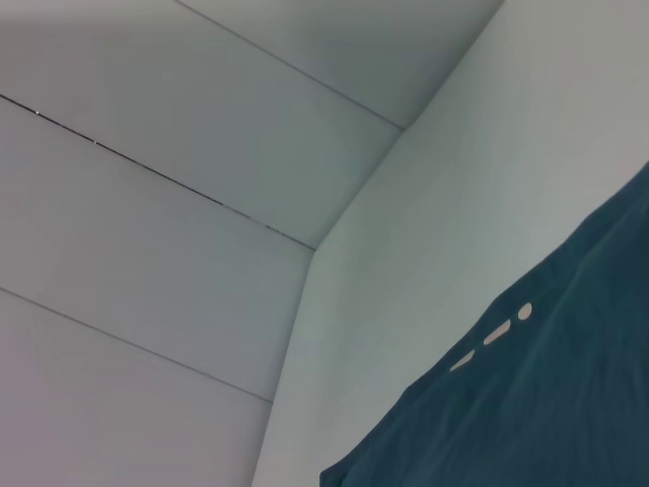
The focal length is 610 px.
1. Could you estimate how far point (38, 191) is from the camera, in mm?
1104 mm
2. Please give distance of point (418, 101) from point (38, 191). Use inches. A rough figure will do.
27 in
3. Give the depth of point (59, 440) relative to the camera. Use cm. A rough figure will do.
90 cm
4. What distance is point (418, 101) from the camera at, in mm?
1070 mm
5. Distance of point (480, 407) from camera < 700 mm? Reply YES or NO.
YES
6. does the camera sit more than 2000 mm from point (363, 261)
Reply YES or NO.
NO
